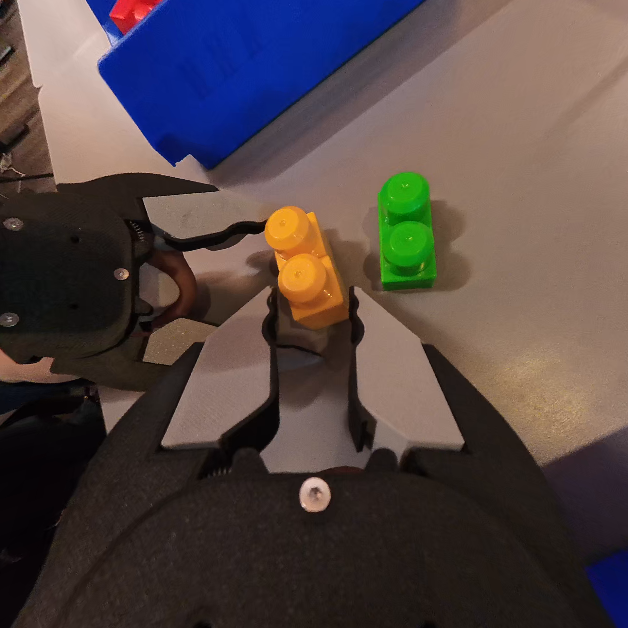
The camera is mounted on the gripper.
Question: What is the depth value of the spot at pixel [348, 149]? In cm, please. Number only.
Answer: 21.1

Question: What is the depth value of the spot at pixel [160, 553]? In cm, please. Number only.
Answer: 4.3

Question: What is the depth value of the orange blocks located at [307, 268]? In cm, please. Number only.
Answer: 13.5

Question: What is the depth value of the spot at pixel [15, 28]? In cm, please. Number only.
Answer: 252.8

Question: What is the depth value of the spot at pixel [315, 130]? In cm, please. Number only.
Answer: 22.6

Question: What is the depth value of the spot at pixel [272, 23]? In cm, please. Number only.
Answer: 17.9

